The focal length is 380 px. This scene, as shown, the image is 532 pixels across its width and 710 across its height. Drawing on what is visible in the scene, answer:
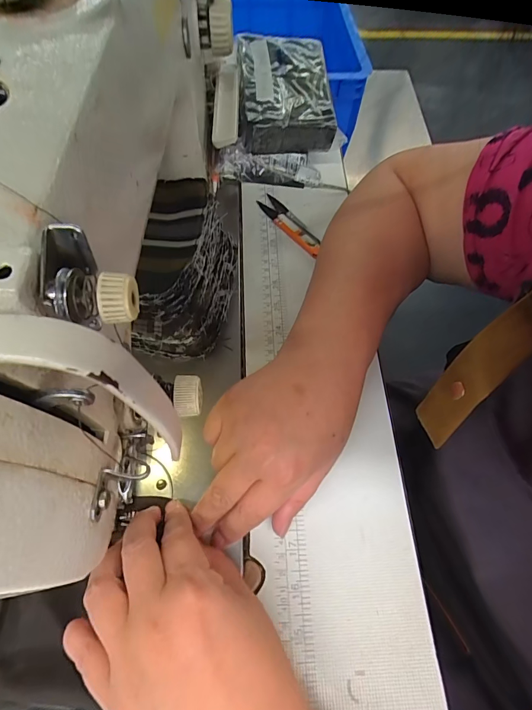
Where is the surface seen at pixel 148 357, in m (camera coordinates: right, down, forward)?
(-0.101, 0.002, 0.331)

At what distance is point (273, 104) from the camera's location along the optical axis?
0.391 m

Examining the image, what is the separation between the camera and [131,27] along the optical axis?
17.6 centimetres

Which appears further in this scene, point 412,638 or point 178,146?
point 178,146

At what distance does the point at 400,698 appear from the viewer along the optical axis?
0.785ft

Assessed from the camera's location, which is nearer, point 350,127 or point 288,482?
point 288,482

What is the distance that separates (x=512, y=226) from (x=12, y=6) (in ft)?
0.965

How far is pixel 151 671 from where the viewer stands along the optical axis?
18.3 cm

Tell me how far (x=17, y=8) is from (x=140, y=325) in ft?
0.590

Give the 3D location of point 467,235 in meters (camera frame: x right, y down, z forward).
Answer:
(0.155, -0.092, 0.296)

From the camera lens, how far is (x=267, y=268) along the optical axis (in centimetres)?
38.0

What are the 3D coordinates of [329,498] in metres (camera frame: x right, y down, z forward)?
(0.048, 0.107, 0.287)

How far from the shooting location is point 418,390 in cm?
48.0

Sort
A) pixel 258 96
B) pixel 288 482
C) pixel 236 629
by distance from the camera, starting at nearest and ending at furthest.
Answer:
pixel 236 629, pixel 288 482, pixel 258 96

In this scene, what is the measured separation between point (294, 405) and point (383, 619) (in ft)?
0.516

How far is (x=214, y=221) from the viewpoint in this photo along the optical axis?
318 mm

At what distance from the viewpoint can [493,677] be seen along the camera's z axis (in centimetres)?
32.3

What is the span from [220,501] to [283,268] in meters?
0.230

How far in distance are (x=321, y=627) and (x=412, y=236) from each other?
29.7 centimetres

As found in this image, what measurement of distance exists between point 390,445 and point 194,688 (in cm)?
20.1

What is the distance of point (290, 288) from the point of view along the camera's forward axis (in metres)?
0.371

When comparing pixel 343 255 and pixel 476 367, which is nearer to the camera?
pixel 476 367

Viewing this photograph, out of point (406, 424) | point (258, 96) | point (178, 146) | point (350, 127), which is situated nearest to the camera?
point (178, 146)
